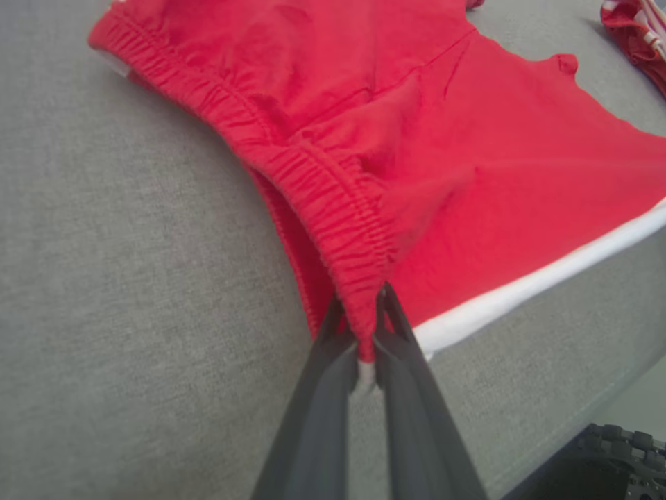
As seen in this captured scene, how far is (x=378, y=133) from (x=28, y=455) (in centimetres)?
17.8

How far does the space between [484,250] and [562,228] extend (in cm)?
5.0

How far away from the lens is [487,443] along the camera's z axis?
0.487 feet

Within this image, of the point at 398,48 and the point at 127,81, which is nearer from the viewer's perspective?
the point at 127,81

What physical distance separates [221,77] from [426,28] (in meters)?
0.150

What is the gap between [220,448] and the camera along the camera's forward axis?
0.427 feet

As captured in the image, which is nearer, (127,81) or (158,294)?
(158,294)

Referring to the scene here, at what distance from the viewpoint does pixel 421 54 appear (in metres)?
0.213

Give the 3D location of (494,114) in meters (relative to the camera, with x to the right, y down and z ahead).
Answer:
(0.101, -0.086, 0.206)

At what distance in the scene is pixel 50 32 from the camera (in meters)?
0.192

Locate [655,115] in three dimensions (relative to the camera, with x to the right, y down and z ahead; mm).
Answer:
(316, -133, 296)

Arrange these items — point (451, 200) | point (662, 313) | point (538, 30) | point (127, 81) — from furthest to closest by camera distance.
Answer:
point (538, 30), point (662, 313), point (127, 81), point (451, 200)

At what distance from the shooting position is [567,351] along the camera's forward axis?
0.179m

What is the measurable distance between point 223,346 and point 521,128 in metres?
0.209

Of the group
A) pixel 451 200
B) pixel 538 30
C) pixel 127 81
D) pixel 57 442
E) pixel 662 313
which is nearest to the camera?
pixel 57 442

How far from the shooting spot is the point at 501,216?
163 mm

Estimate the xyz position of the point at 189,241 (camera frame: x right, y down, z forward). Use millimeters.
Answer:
(-62, -4, 156)

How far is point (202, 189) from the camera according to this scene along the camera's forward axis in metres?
0.167

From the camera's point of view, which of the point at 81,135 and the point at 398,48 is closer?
the point at 81,135

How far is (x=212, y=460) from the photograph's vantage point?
128mm

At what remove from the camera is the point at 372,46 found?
196 millimetres

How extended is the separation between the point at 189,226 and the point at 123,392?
0.071 metres

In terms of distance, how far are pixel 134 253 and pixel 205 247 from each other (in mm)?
27
